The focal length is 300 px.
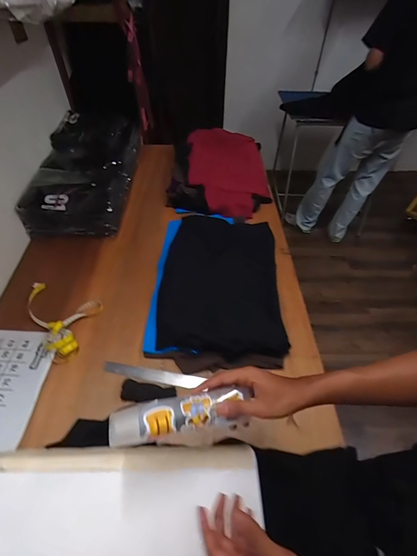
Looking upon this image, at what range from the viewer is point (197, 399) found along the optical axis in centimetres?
42.9

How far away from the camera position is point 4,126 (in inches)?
40.60

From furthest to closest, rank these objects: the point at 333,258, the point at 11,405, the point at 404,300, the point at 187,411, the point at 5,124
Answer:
the point at 333,258, the point at 404,300, the point at 5,124, the point at 11,405, the point at 187,411

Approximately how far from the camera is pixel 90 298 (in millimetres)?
904

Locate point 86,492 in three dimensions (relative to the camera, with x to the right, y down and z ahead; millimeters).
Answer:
(-184, 324, 459)

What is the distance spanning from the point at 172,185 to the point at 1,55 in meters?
0.695

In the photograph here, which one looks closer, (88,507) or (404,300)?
(88,507)

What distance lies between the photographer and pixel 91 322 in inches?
33.26

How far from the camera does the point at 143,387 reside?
720mm

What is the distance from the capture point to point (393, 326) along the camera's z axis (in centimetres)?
181.8

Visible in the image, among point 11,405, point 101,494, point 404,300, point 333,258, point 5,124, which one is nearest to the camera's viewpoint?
point 101,494

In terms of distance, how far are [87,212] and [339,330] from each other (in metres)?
1.525

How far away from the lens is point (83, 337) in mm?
810

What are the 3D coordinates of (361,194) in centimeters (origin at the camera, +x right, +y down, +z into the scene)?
(102.9, -56.1, 204.6)

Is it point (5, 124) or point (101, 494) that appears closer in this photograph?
point (101, 494)

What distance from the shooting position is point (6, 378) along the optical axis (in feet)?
2.438

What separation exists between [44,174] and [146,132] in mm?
596

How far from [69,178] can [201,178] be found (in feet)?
1.713

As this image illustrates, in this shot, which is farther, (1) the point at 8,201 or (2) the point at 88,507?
(1) the point at 8,201

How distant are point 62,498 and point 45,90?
1.374m

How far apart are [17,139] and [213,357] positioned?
1.016 metres

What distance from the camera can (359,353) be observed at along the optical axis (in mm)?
1658

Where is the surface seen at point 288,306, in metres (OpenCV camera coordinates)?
(0.238, 0.085, 0.904)
